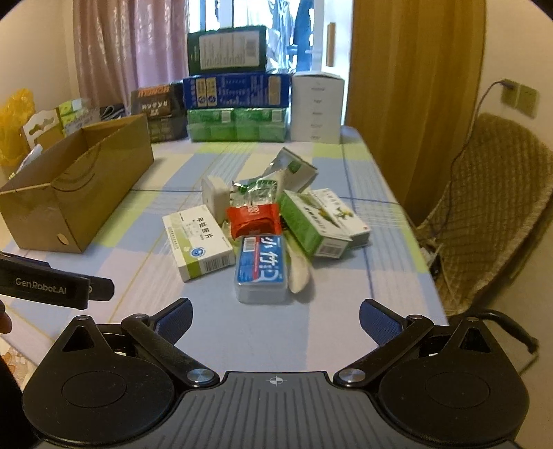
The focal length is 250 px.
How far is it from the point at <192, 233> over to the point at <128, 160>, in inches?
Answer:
11.1
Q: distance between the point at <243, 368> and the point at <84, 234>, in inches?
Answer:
12.9
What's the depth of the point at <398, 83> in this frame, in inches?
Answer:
26.1
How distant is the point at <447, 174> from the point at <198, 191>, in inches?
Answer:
37.2
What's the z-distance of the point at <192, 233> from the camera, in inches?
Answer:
13.1
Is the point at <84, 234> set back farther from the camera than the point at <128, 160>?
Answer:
no
